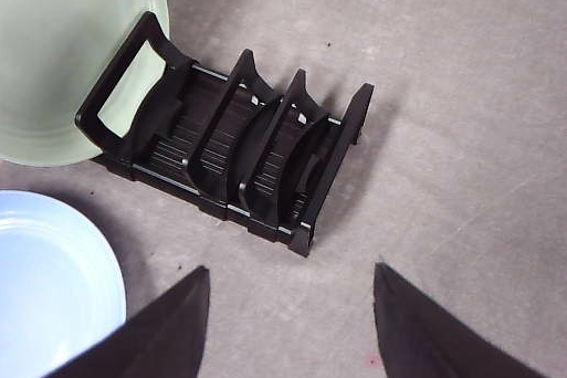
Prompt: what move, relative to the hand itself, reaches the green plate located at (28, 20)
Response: Move 0.181 meters left, 0.038 meters up and 0.254 meters forward.

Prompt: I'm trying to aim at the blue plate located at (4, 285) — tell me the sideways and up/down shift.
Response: Shift 0.214 meters left and 0.150 meters down.

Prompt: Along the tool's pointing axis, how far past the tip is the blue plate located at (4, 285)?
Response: Something like 0.212 meters.

